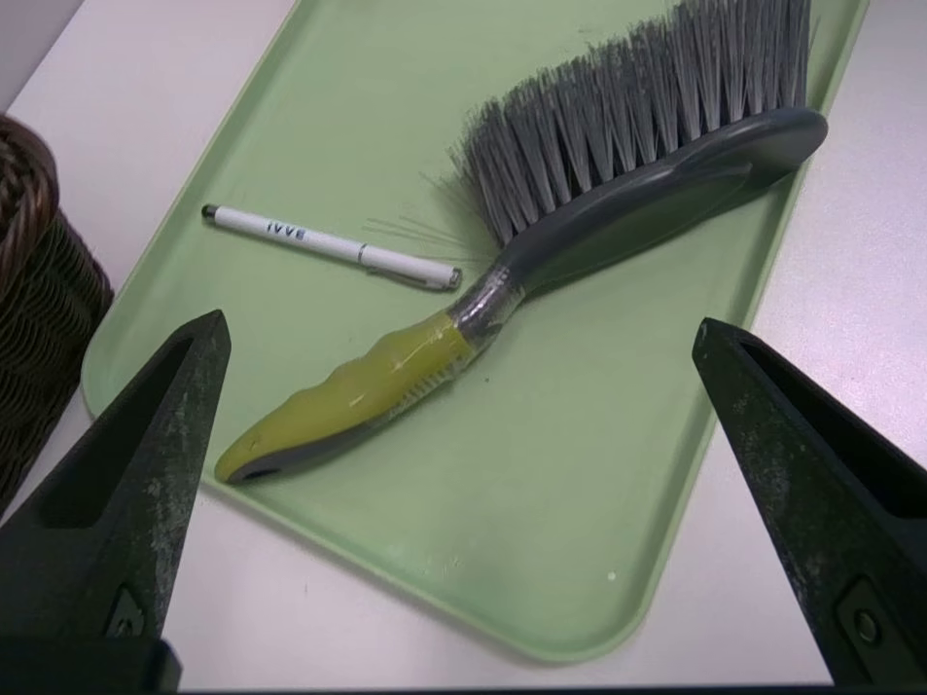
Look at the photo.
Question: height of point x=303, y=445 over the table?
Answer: It's 2.6 cm up.

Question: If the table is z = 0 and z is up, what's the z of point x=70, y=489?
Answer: Its height is 18.4 cm.

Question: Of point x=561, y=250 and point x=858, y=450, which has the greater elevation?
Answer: It's point x=858, y=450.

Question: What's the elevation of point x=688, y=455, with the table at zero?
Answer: It's 0.0 cm up.

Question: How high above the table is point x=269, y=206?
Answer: It's 0.0 cm up.

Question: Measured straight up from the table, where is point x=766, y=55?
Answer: It's 4.6 cm up.

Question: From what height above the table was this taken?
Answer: The camera is at 25.2 cm.

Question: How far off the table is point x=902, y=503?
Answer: It's 15.7 cm up.

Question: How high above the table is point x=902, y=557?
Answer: Its height is 16.8 cm.

